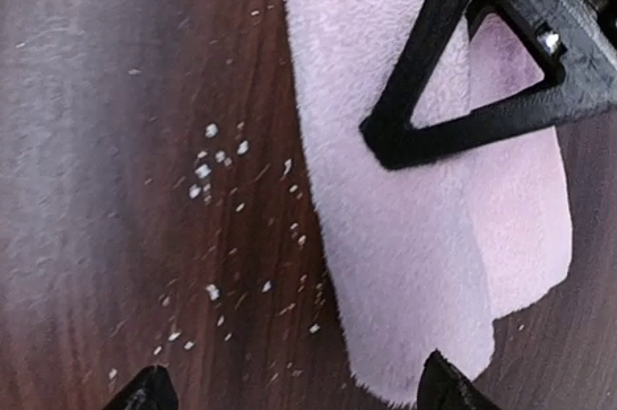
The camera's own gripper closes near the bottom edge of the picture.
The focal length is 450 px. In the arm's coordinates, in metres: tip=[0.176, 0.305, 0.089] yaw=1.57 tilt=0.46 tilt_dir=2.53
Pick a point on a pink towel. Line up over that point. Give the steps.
Pink towel: at (441, 247)
Spot straight below the gripper: (244, 286)
Error right in the image: about 0.058 m
Error up in the image: about 0.020 m
Image right, in the arm's axes = (cos(yaw), sin(yaw)) = (cos(1.57), sin(1.57)) = (0.001, 1.000)
Image up, in the arm's axes = (-sin(yaw), cos(yaw)) = (-1.000, 0.001)
Move = error right * image right + error up * image up = 0.058 * (0.001, 1.000) + 0.020 * (-1.000, 0.001) = (-0.020, 0.058) m
New position = tip + move = (0.176, 0.305) + (-0.020, 0.058) = (0.156, 0.363) m
Distance to move = sqrt((-0.020)^2 + 0.058^2) = 0.061 m
Lined up before the move (within 0.02 m)? 0.061 >= 0.02, so no
